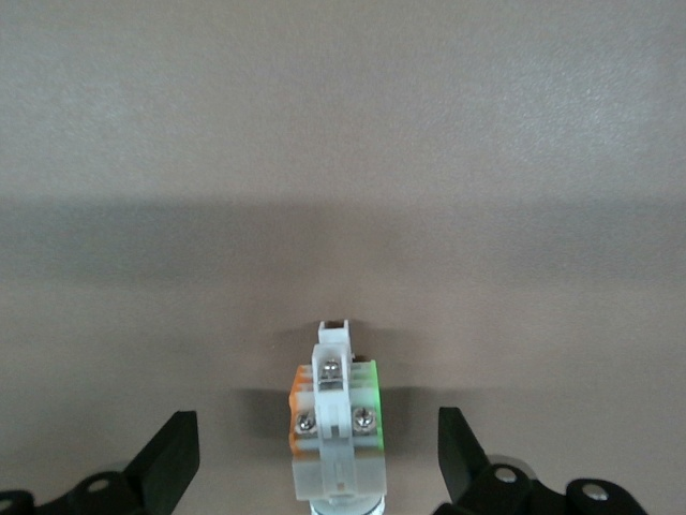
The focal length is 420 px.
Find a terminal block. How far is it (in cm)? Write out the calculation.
Location: (337, 429)
Edges: (290, 422), (381, 416)
Apparent size = √((381 − 290)² + (422 − 416)²) = 91 px
Actual size ≈ 2.9 cm
Distance = focal length × actual size / apparent size = 420 × 2.9 / 91 = 13.4 cm
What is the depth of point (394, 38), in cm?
13.6
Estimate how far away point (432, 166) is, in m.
0.145
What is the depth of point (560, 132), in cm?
14.2
